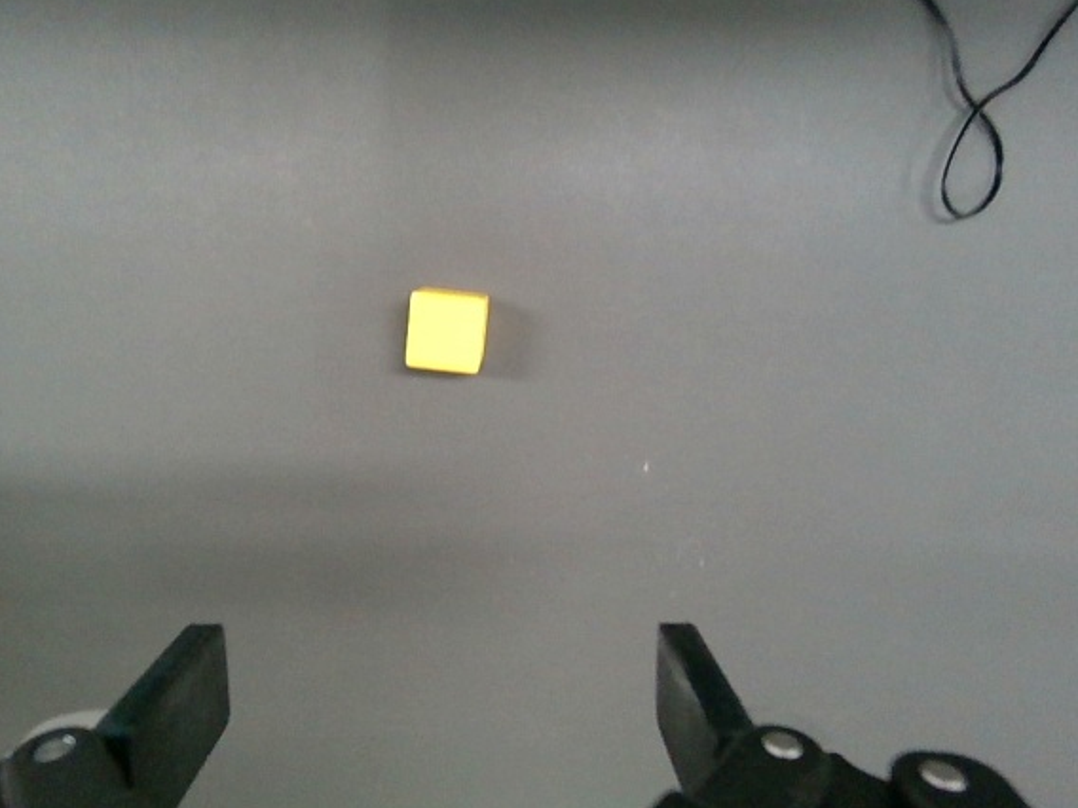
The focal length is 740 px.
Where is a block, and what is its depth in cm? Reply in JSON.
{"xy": [446, 319], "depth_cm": 49.9}
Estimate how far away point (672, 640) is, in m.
0.141
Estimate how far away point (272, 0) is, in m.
0.514
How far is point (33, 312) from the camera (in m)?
0.560
